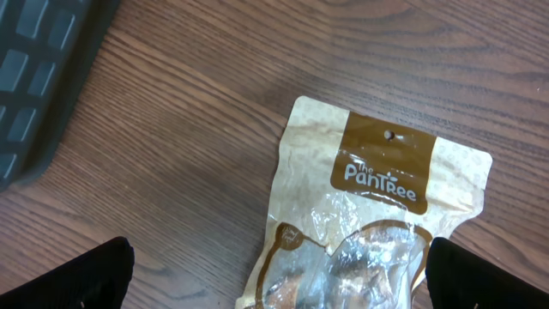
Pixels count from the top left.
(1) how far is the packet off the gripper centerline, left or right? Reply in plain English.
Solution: The lateral offset of the packet from the gripper fingertips is 7.5 cm right.
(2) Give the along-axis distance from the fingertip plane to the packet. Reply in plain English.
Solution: Projected onto the approach axis, the distance from the fingertips to the packet comes to 9.7 cm.
